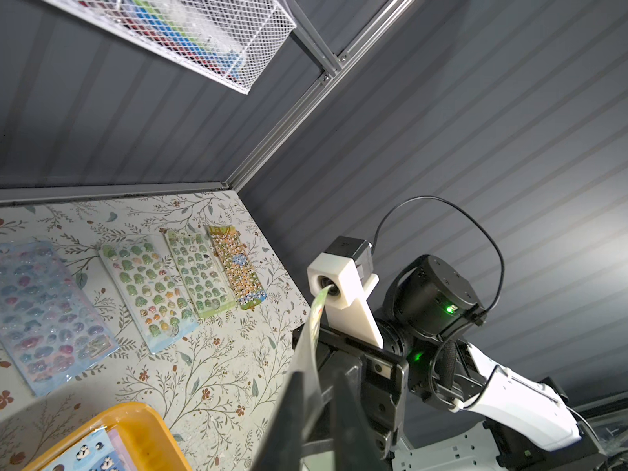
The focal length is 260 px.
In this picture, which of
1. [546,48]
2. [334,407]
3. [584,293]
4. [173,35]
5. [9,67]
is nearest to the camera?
[334,407]

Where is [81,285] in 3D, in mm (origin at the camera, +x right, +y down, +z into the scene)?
(-356, 72, 407)

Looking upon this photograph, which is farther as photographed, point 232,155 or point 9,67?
point 232,155

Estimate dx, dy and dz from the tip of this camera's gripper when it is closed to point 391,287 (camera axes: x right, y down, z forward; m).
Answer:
(0.078, -0.001, 0.172)

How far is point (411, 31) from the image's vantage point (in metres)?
0.627

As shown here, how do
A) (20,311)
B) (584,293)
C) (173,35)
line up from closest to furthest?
1. (173,35)
2. (20,311)
3. (584,293)

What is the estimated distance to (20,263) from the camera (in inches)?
14.43

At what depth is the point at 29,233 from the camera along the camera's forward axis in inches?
15.37

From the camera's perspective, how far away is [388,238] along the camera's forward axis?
737 mm

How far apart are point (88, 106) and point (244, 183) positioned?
1.597 ft

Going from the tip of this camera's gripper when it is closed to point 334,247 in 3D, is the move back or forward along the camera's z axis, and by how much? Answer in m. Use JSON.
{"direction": "forward", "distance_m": 0.095}

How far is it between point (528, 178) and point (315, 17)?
1.844ft

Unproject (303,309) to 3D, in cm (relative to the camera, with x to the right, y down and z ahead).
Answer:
(-3.0, 20.7, 79.4)

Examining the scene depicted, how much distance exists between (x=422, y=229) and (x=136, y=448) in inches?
26.95

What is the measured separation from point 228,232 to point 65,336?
398mm

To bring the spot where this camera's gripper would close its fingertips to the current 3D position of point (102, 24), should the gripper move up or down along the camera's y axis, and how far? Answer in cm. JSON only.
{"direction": "up", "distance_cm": 20.1}

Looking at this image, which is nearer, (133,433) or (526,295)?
(133,433)

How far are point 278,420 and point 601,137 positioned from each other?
2.605 ft

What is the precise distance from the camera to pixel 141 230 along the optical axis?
53.1 cm

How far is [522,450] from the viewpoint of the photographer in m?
0.366

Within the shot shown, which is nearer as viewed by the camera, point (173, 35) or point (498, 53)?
point (173, 35)

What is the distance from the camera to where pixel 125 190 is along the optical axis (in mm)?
559

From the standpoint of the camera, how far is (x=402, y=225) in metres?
0.717

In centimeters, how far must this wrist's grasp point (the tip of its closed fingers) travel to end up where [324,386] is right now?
9.3

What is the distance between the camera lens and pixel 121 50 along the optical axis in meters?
0.356

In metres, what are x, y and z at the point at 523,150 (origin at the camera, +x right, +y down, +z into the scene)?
(0.470, -0.179, 0.587)

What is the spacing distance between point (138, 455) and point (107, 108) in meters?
0.462
